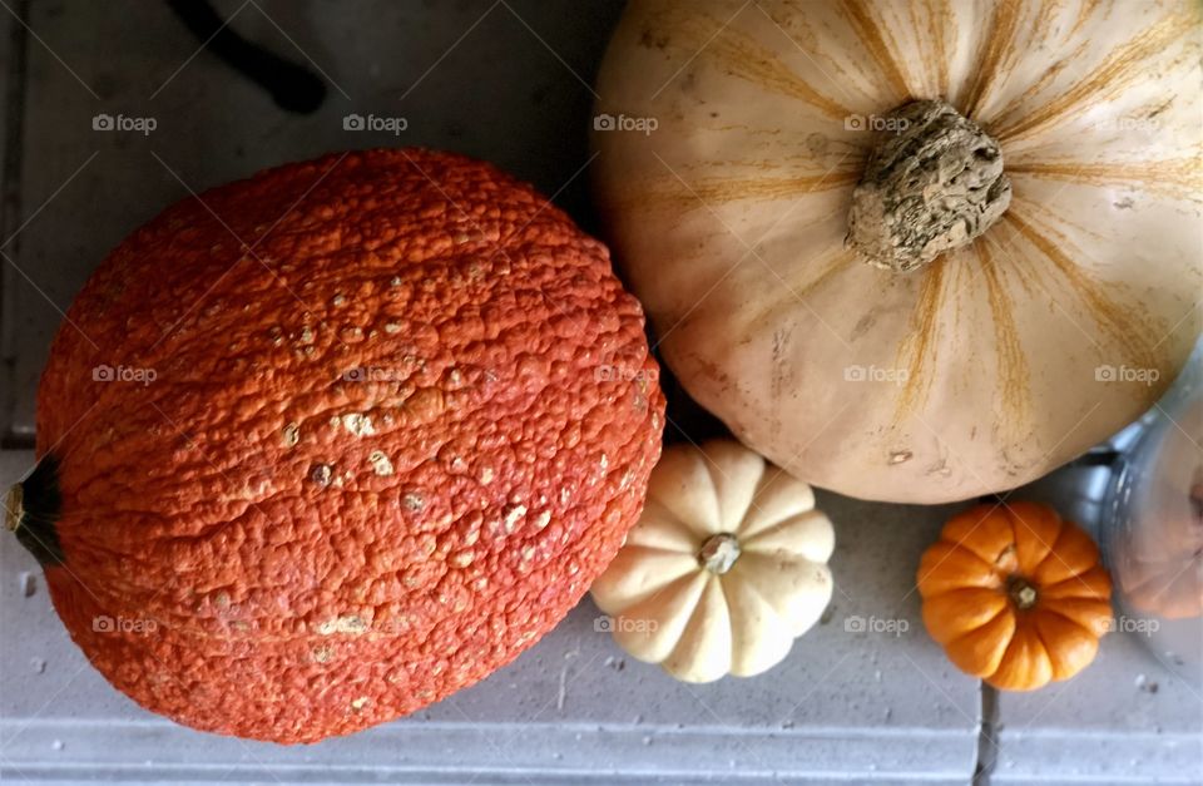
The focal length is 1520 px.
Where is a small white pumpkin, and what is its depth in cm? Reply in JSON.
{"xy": [718, 565], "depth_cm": 58.0}
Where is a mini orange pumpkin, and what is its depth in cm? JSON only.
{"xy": [1014, 596], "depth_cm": 60.4}
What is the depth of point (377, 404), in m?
0.454
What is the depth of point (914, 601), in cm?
63.8
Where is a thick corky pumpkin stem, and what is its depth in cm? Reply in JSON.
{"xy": [926, 187], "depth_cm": 46.9}
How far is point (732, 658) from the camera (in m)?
0.596
